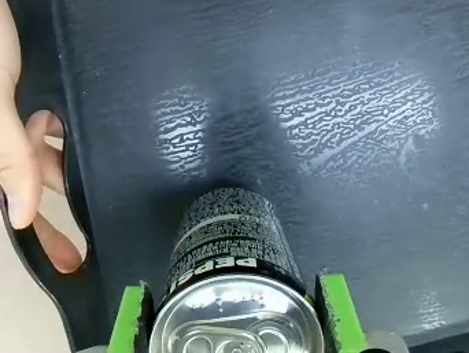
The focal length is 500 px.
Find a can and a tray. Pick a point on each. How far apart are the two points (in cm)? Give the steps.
Can: pixel (235, 341), depth ≈ 13.1 cm
Tray: pixel (381, 43), depth ≈ 23.2 cm
Gap in the image plane ≈ 13.8 cm
Depth gap = 23.2 − 13.1 = 10.1 cm
Straight-line distance = √(gap in the image plane² + depth gap²) = √(13.8² + 10.1²) = 17.1 cm
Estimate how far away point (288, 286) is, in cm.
12.9
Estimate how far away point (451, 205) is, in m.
0.250
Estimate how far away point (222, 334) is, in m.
0.131
